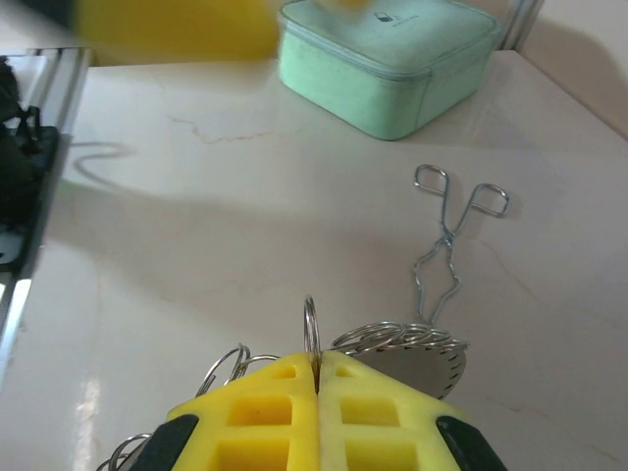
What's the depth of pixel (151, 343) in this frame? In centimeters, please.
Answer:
29 cm.
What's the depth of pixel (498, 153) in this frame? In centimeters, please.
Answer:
48 cm.
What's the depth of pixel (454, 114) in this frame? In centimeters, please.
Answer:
53 cm.
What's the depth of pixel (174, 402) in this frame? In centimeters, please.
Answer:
26 cm.
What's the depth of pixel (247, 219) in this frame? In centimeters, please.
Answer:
38 cm.
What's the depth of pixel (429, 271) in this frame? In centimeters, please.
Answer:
35 cm.
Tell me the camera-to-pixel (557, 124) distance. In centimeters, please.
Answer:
53 cm.
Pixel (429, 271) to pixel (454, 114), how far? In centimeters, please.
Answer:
28 cm.
